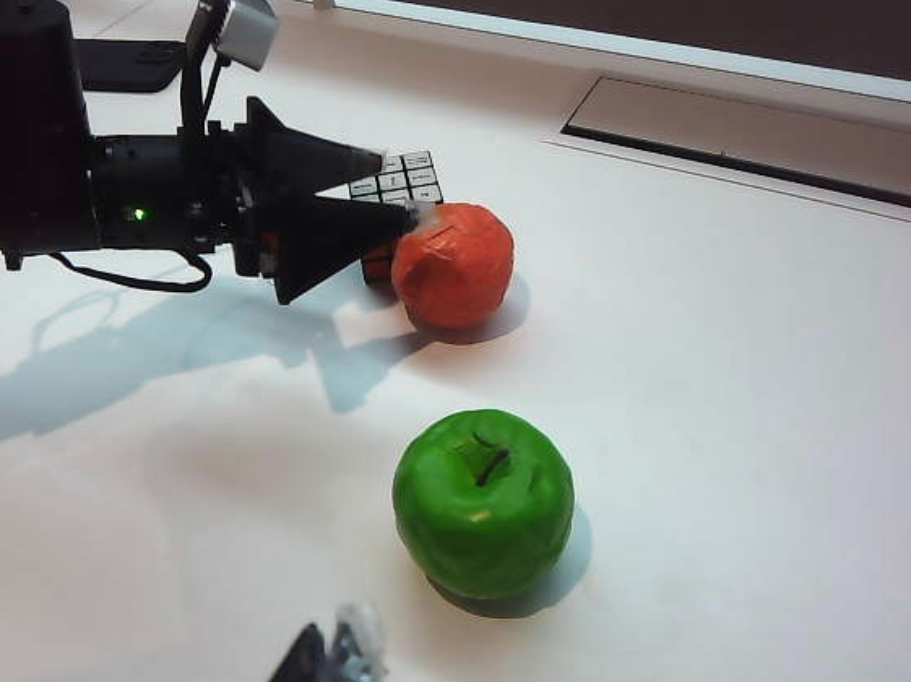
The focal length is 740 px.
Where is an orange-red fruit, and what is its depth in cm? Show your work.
Pixel: (453, 263)
Opposite edges: (452, 203), (452, 327)
Size in pixels = 327 − 203 = 124 px
True size ≈ 7.3 cm
Depth = focal length × true size ÷ size in pixels = 740 × 7.3 ÷ 124 = 43.6 cm
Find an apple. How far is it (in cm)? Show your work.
Pixel: (483, 497)
Opposite edges: (422, 432), (545, 572)
Size in pixels = √((545 − 422)² + (572 − 432)²) = 186 px
True size ≈ 7.9 cm
Depth = focal length × true size ÷ size in pixels = 740 × 7.9 ÷ 186 = 31.4 cm
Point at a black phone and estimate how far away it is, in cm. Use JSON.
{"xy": [116, 64], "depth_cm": 71.9}
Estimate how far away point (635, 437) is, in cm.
39.9
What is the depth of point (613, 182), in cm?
54.7
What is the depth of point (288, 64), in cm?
71.2
